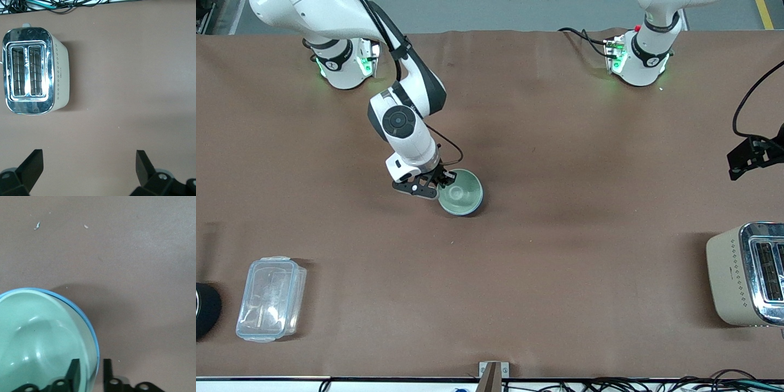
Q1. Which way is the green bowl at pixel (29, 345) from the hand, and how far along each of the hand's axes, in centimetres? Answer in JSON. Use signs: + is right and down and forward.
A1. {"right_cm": -7.4, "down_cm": -0.8, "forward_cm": 4.2}

